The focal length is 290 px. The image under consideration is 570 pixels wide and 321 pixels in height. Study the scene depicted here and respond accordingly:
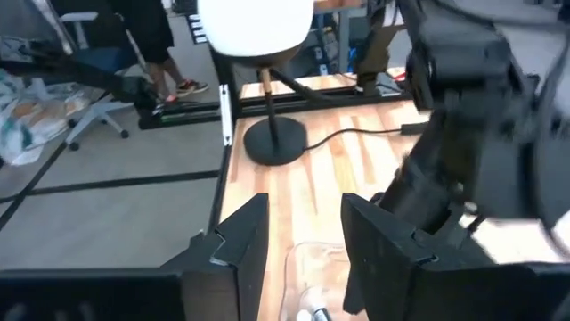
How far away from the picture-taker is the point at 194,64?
2.811m

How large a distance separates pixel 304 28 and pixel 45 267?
1780mm

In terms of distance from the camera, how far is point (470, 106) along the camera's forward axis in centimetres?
18.1

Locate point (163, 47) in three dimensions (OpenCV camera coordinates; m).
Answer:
(-0.971, -0.896, 2.332)

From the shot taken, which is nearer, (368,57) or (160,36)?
(368,57)

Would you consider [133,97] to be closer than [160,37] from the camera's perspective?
Yes

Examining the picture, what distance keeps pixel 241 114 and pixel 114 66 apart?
1.880 meters

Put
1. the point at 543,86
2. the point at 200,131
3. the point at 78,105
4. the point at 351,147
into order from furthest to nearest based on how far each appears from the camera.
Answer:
1. the point at 78,105
2. the point at 200,131
3. the point at 351,147
4. the point at 543,86

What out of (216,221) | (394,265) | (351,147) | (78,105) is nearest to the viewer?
(394,265)

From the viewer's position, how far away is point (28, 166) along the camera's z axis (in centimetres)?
215.4

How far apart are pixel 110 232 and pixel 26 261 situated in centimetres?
43.3

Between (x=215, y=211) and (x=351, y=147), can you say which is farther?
(x=351, y=147)

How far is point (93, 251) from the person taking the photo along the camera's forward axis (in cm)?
151.5

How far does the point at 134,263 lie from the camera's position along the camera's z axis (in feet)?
4.707

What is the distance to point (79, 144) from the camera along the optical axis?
7.501 feet

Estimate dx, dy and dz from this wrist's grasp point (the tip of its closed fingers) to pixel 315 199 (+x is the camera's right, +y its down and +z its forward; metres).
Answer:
(0.052, 0.060, 0.455)

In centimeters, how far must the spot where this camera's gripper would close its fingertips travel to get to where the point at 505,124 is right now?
13.1

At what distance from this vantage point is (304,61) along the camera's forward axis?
8.142ft

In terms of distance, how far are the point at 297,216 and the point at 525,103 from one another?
41.9 centimetres

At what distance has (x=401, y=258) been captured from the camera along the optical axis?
68 millimetres

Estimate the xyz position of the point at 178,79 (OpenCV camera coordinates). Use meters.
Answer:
(-0.929, -0.697, 2.559)

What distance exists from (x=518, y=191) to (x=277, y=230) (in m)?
0.402

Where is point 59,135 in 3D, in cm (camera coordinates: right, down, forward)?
(-185.7, -19.4, 237.5)

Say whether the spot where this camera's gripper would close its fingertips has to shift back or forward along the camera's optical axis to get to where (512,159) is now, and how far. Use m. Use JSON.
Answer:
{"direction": "forward", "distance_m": 0.053}

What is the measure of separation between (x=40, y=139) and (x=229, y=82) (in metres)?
2.388

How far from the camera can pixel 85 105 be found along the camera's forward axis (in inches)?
94.75

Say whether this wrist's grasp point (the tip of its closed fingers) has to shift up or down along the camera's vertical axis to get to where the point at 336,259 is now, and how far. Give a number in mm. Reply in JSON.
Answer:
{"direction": "down", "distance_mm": 145}
